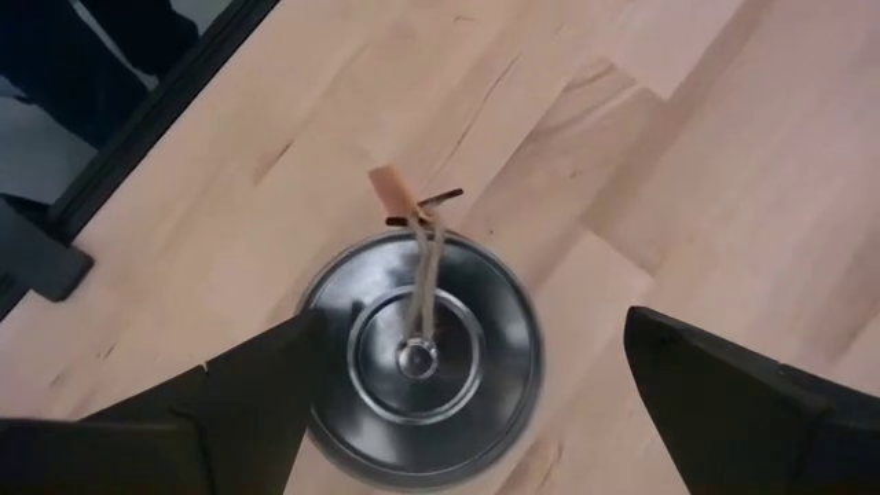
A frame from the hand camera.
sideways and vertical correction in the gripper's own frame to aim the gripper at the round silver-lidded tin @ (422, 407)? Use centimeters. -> Shift 1.7 cm to the left and 8.5 cm down.
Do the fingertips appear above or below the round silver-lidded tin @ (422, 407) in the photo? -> The fingertips appear above the round silver-lidded tin @ (422, 407) in the photo.
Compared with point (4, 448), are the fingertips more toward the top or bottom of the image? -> The fingertips are closer to the top edge than point (4, 448).
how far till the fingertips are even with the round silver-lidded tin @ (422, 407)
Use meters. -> That'd be 0.073 m.
